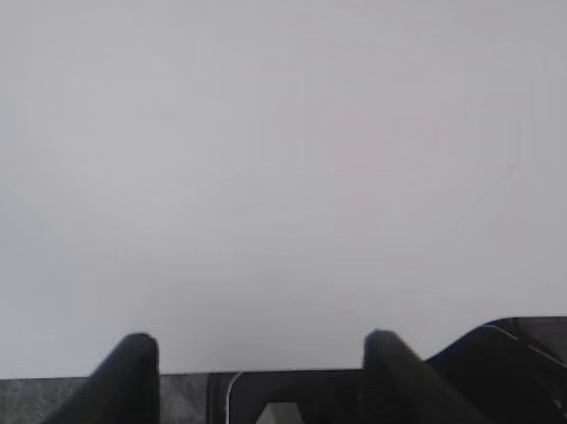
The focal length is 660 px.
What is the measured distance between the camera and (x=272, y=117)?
12.85 inches

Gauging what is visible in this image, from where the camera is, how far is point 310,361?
327 millimetres

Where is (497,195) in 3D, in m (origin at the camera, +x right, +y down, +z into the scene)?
(0.107, -0.008, 0.340)

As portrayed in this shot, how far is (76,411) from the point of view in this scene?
8.8 cm

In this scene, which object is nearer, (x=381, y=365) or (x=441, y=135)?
(x=381, y=365)

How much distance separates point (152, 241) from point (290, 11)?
13.2 cm

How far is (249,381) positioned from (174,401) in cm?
17.7

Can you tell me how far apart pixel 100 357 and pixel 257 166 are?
11.9cm

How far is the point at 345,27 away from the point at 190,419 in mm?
904

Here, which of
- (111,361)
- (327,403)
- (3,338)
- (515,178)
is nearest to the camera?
(111,361)

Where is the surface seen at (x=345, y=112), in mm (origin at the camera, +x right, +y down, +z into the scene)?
(31, -50, 331)

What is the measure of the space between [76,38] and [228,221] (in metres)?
0.12

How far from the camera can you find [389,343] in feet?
0.37

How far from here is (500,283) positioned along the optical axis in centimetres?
34.0

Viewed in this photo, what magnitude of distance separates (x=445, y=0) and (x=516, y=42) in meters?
0.04

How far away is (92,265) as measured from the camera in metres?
0.31

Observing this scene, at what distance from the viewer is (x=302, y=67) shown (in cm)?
32.9

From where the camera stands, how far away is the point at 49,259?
0.31m

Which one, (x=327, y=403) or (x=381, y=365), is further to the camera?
(x=327, y=403)

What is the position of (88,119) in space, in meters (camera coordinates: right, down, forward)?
(-0.094, -0.045, 0.315)

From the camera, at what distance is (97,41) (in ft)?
1.04

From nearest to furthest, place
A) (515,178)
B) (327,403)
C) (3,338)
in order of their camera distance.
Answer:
(3,338) < (515,178) < (327,403)
